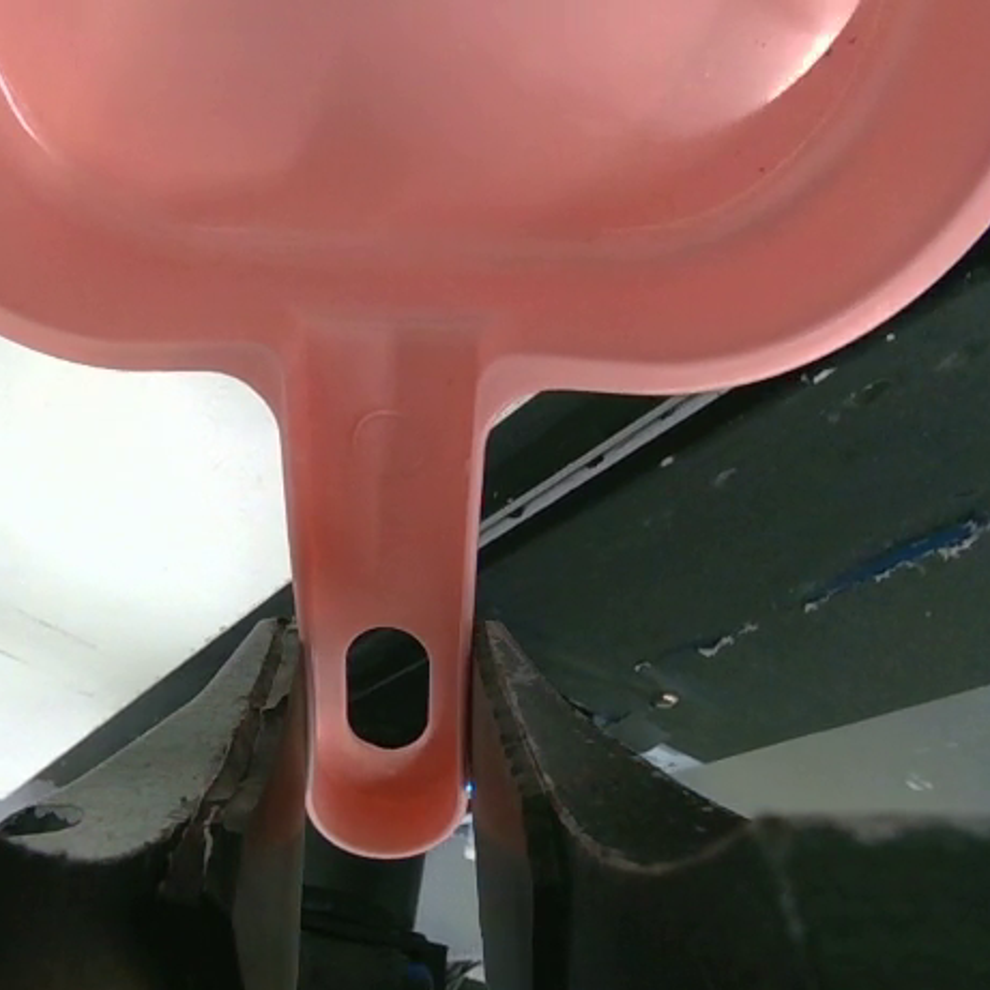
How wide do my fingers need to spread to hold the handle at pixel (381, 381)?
2.4 cm
